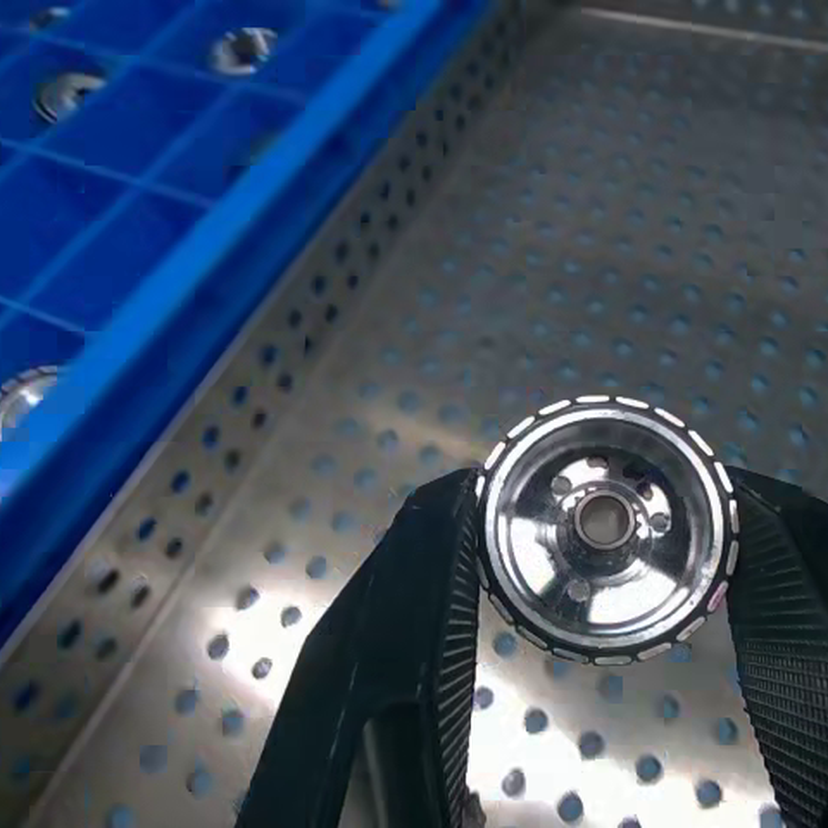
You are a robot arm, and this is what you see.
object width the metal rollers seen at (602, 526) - 33mm.
